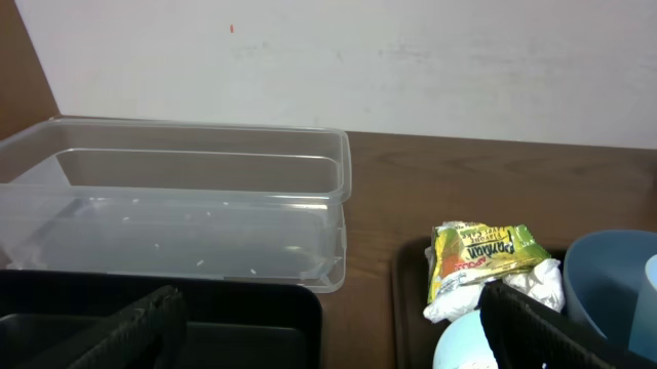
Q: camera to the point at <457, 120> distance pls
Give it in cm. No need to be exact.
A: 59 centimeters
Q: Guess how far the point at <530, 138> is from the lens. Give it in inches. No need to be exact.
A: 24 inches
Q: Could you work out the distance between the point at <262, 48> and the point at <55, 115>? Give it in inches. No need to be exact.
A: 17 inches
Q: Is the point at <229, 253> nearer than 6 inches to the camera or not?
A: no
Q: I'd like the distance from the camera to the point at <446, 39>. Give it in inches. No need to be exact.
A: 21 inches
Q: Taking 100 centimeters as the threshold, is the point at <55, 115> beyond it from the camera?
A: no
